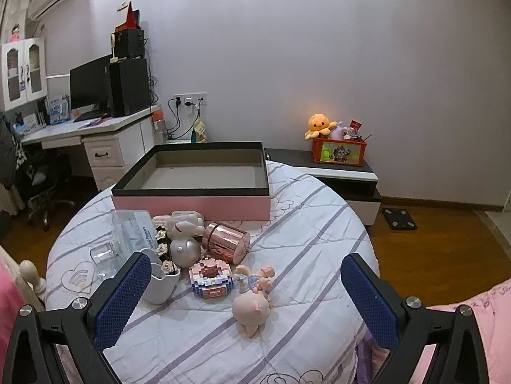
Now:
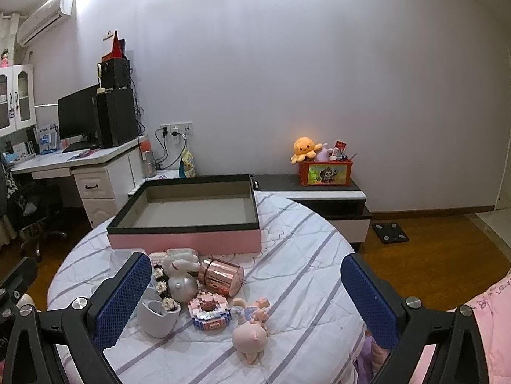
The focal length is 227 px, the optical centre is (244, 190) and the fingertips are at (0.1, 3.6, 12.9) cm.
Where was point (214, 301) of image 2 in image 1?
[217, 267]
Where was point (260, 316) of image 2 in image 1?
[263, 285]
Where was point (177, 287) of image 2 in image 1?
[178, 250]
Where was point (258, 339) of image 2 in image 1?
[259, 309]
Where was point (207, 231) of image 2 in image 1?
[215, 194]
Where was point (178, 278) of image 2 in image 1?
[180, 242]
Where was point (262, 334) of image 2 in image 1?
[264, 305]
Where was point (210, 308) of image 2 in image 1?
[212, 275]
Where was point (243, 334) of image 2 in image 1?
[244, 304]
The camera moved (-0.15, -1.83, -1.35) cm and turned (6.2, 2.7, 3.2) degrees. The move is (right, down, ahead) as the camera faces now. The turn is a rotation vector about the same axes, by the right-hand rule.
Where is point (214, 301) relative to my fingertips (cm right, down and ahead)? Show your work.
In image 1: (217, 267)
Lens distortion: too large to triangulate
Estimated depth ≈ 26.6 cm
Right of the camera ≈ -3.8 cm
Down from the camera ≈ 14.1 cm
Offset = (right, down, depth) - fingertips = (-3.8, 14.1, 26.6) - (0.1, 3.6, 12.9) = (-3.9, 10.5, 13.7) cm
Would the fingertips close on that exact spot? no
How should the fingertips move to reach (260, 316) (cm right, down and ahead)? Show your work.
In image 1: (263, 285)
Lens distortion: too large to triangulate
Estimated depth ≈ 22.7 cm
Right of the camera ≈ 1.7 cm
Down from the camera ≈ 14.1 cm
Offset = (right, down, depth) - fingertips = (1.7, 14.1, 22.7) - (0.1, 3.6, 12.9) = (1.6, 10.5, 9.8) cm
Would the fingertips close on that exact spot? no
